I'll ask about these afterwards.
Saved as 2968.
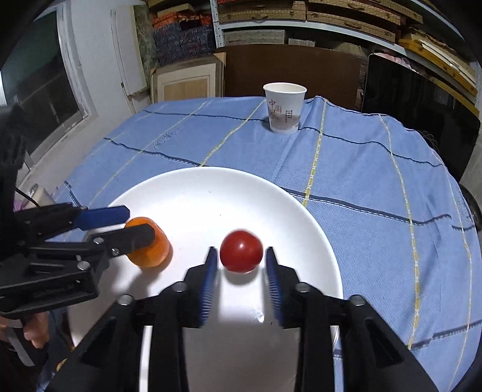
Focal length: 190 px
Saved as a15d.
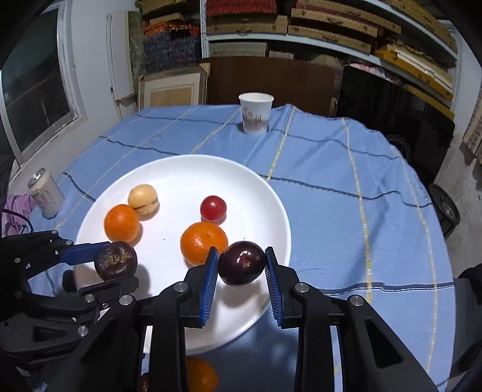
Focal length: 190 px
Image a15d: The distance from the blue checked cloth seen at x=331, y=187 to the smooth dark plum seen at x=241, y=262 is 23.2 cm.
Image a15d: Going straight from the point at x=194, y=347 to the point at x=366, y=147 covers 49.9 cm.
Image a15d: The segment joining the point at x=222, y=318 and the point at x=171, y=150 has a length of 32.4 cm.
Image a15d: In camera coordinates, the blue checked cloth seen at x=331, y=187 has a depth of 27.6 cm.
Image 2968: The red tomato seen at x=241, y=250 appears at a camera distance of 11.6 cm.
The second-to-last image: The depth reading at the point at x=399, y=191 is 20.5 cm.
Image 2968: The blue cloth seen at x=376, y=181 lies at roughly 22.0 cm from the camera.
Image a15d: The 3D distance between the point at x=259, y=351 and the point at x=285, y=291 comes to 10.7 cm.
